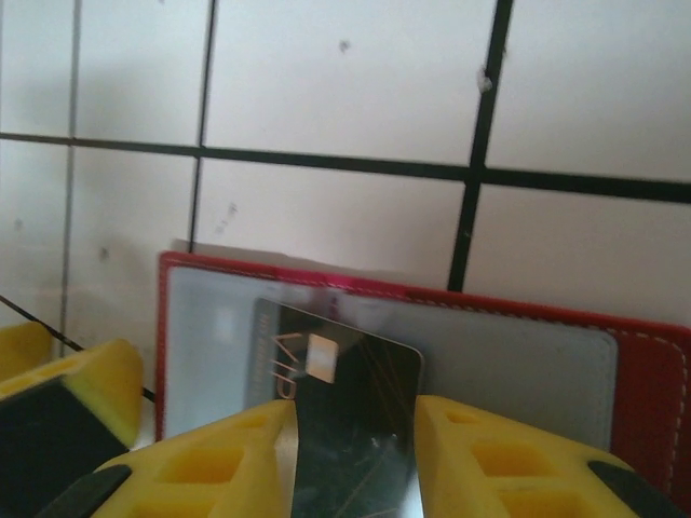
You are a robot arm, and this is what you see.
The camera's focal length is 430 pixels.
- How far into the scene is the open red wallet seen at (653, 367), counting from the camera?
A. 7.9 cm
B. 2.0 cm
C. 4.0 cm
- A.
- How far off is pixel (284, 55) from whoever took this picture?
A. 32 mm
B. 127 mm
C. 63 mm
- B.
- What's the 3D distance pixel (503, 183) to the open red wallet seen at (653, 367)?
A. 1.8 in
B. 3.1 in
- A.
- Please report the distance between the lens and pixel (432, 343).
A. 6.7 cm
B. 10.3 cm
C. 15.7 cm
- B.
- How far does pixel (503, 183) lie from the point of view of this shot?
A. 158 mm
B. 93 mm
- B.
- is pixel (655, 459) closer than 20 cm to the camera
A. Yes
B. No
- A.
